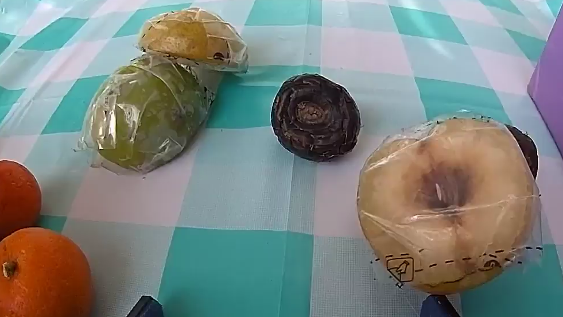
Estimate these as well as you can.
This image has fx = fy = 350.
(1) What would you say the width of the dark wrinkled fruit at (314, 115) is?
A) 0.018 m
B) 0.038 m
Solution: B)
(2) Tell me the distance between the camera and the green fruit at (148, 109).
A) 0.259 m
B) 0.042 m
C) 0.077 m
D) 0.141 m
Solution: D)
